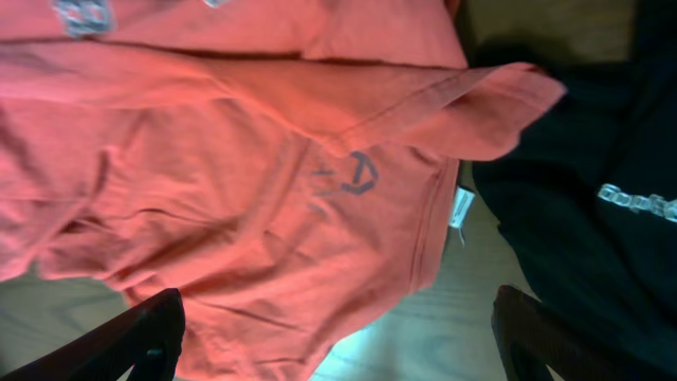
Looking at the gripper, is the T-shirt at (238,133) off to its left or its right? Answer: left
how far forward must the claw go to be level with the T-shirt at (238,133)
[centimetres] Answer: 22.7 centimeters
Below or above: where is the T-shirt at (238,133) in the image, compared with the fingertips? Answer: above
